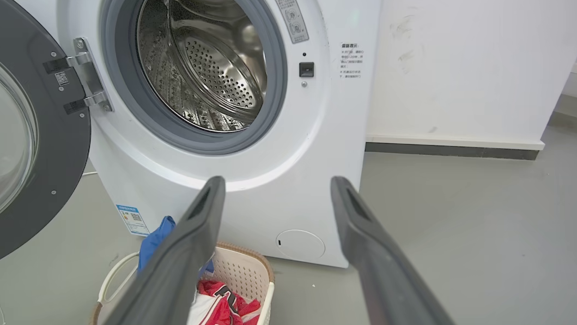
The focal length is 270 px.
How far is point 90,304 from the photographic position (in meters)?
0.594

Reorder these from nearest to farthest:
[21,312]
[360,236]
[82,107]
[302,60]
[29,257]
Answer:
[360,236]
[302,60]
[82,107]
[21,312]
[29,257]

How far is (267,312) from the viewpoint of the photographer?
1.394 feet

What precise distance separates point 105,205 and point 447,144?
4.136 feet

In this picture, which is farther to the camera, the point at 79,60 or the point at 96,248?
the point at 96,248

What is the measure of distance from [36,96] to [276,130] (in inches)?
15.78

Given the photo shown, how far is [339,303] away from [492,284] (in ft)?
1.184

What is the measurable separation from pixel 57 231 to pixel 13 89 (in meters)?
0.635

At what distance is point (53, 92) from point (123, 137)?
0.155 meters

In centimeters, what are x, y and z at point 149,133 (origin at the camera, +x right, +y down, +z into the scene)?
(-29.4, -6.2, 54.9)

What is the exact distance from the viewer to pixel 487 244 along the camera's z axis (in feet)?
2.351

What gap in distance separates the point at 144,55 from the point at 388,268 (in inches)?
24.66

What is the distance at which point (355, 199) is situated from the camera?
9.8 cm

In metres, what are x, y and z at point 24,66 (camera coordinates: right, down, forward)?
(-0.416, -0.152, 0.388)

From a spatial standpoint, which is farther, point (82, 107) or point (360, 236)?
point (82, 107)

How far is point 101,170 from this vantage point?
61.0 cm

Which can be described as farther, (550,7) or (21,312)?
(550,7)

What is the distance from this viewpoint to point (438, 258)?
2.255 feet

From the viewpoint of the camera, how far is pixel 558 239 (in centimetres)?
71.5

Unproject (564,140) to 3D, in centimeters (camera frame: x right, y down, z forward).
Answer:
(113.7, -9.2, 112.3)

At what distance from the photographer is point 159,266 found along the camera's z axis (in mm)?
71

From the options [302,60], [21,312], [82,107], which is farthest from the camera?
[21,312]

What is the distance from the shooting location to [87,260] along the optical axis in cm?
70.7
